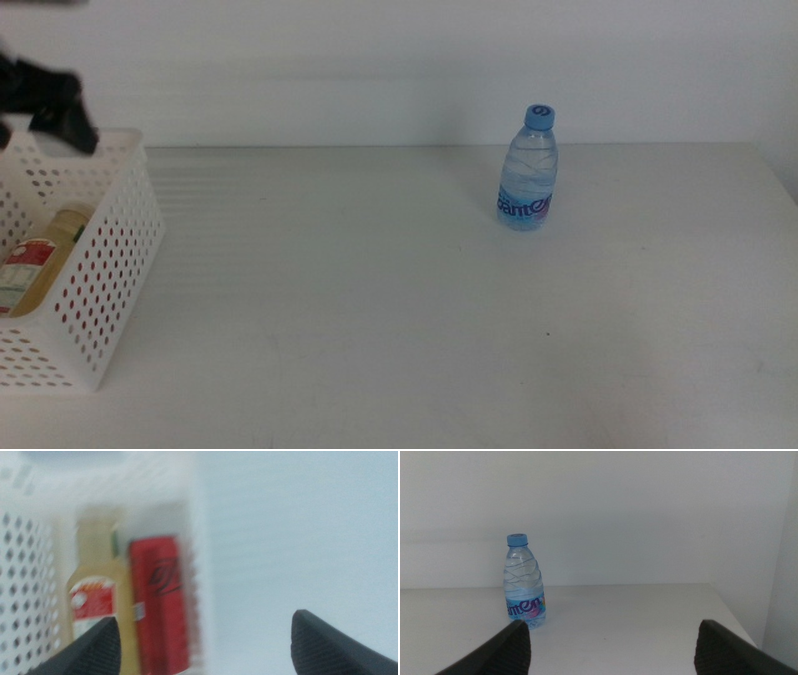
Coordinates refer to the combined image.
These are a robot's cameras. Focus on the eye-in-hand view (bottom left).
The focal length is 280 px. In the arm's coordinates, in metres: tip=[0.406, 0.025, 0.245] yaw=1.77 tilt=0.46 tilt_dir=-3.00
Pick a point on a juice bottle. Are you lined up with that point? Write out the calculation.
Juice bottle: pixel (93, 594)
Spot straight below the gripper: (199, 606)
Offset right in the image ≈ -0.096 m
Offset up in the image ≈ 0.018 m
Image right, in the arm's axes = (cos(yaw), sin(yaw)) = (cos(1.77), sin(1.77)) = (-0.198, 0.980)
Image up, in the arm's axes = (-sin(yaw), cos(yaw)) = (-0.980, -0.198)
Move = offset right × image right + offset up × image up = -0.096 × (-0.198, 0.980) + 0.018 × (-0.980, -0.198) = (0.001, -0.098) m
Goal = tip + move = (0.406, 0.025) + (0.001, -0.098) = (0.407, -0.073) m
Length of the move = √(0.001² + (-0.098)²) = 0.098 m
Lined up (within 0.02 m)? 0.098 ≥ 0.02, so no
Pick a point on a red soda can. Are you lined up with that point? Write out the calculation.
Red soda can: pixel (158, 613)
Spot straight below the gripper: (199, 606)
Offset right in the image ≈ -0.040 m
Offset up in the image ≈ -0.002 m
Image right, in the arm's axes = (cos(yaw), sin(yaw)) = (cos(1.77), sin(1.77)) = (-0.198, 0.980)
Image up, in the arm's axes = (-sin(yaw), cos(yaw)) = (-0.980, -0.198)
Move = offset right × image right + offset up × image up = -0.040 × (-0.198, 0.980) + (-0.002) × (-0.980, -0.198) = (0.010, -0.039) m
Goal = tip + move = (0.406, 0.025) + (0.010, -0.039) = (0.416, -0.014) m
Length of the move = √(0.010² + (-0.039)²) = 0.040 m
Lined up (within 0.02 m)? 0.040 ≥ 0.02, so no
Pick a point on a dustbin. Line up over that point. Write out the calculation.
Dustbin: pixel (25, 575)
Spot straight below the gripper: (199, 606)
Offset right in the image ≈ -0.165 m
Offset up in the image ≈ 0.038 m
Image right, in the arm's axes = (cos(yaw), sin(yaw)) = (cos(1.77), sin(1.77)) = (-0.198, 0.980)
Image up, in the arm's axes = (-sin(yaw), cos(yaw)) = (-0.980, -0.198)
Move = offset right × image right + offset up × image up = -0.165 × (-0.198, 0.980) + 0.038 × (-0.980, -0.198) = (-0.005, -0.169) m
Goal = tip + move = (0.406, 0.025) + (-0.005, -0.169) = (0.401, -0.144) m
Length of the move = √((-0.005)² + (-0.169)²) = 0.169 m
Lined up before the move (within 0.02 m)? 0.169 ≥ 0.02, so no
